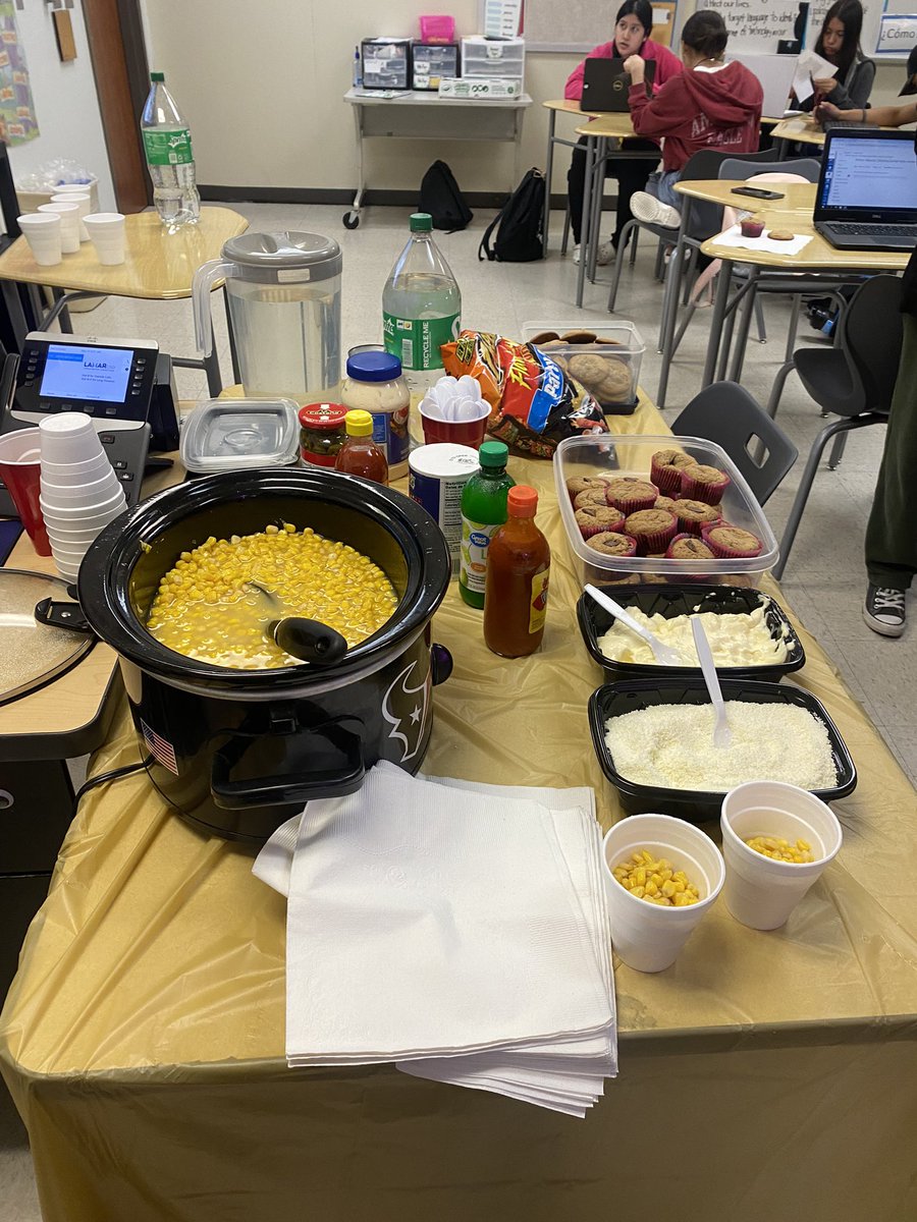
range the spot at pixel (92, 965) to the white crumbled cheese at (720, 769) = 55.4 cm.
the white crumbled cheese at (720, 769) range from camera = 102.8 cm.
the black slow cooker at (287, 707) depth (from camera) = 90.2 cm.
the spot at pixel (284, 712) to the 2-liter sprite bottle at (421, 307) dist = 96.0 cm.
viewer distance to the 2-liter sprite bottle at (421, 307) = 170.1 cm.
